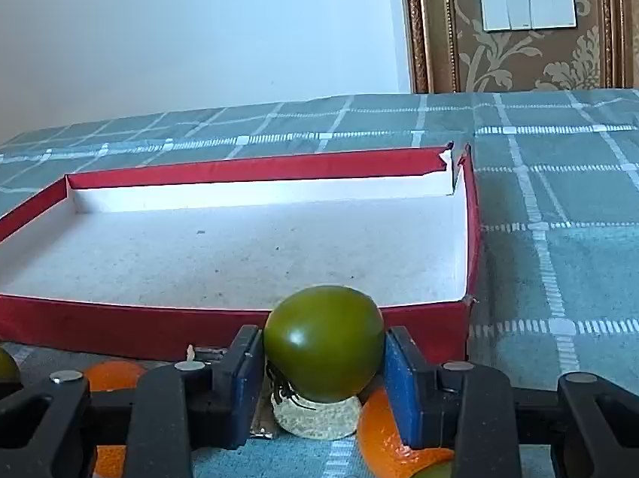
### To group a napkin with the red box at (146, 262), which side of the photo, right or left, should it be placed on?
Left.

### Turning the photo upside down by flipping it top to bottom, on which side would the red box at (146, 262) appear, right or left?
Left.

